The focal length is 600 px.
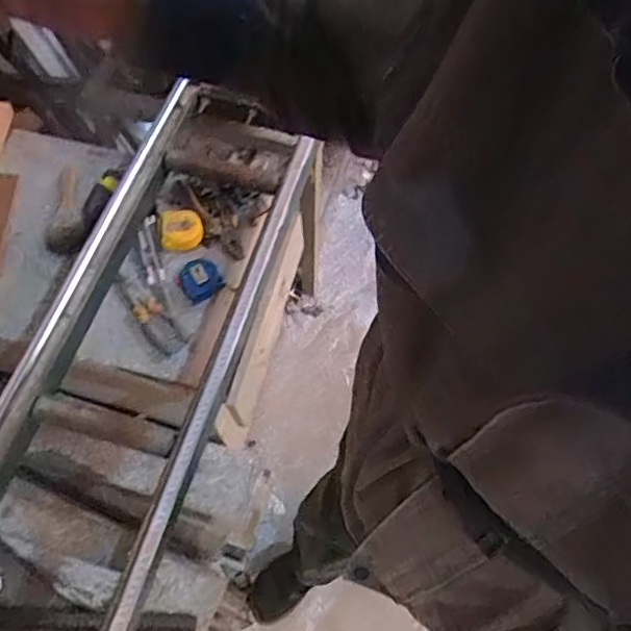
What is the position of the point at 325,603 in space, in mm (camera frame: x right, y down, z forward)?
(22, 639, 1336)

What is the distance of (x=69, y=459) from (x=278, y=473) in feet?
1.65

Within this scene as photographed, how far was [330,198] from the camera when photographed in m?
1.73

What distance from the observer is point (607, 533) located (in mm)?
275

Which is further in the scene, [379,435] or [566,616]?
[379,435]

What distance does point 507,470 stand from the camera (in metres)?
0.30

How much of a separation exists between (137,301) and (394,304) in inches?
26.53

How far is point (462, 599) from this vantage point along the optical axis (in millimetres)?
497

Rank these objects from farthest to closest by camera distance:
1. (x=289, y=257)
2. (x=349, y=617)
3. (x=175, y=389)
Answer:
1. (x=349, y=617)
2. (x=289, y=257)
3. (x=175, y=389)

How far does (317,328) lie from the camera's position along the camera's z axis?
1.65 metres

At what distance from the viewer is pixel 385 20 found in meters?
0.39

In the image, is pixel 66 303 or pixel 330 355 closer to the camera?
pixel 66 303

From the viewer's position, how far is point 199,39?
385 mm

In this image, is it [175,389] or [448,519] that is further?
[175,389]

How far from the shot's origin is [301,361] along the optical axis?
5.227 feet

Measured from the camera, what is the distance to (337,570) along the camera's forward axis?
3.785 feet

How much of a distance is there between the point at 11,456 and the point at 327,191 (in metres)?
1.11

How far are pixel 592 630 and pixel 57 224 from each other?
37.35 inches

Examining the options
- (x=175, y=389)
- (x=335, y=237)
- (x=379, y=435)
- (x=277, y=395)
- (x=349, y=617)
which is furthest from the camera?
(x=335, y=237)

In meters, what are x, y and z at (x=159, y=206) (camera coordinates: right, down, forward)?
(-0.273, -0.191, 1.054)

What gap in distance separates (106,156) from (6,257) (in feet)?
0.85

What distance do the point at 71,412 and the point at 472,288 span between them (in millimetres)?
679

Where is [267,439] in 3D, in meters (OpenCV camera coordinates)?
(-0.120, 0.309, 1.495)
